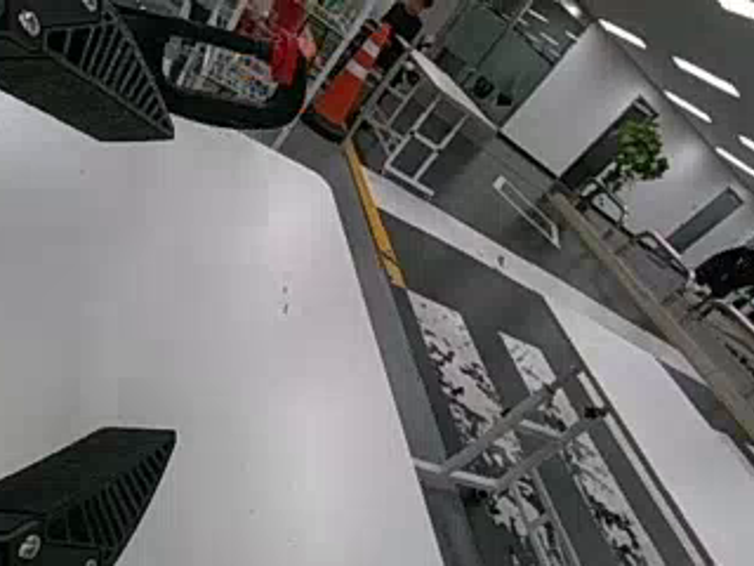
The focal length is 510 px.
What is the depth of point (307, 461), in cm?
47.0
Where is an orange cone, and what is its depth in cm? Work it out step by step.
Pixel: (333, 104)
Edges: (320, 131), (390, 33)
Size in pixels = √((390 − 320)² + (131 − 33)²) = 120 px
Actual size ≈ 77.4 cm
Depth = focal length × actual size / size in pixels = 510 × 77.4 / 120 = 328.9 cm
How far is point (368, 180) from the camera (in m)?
3.507
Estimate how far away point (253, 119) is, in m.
0.341
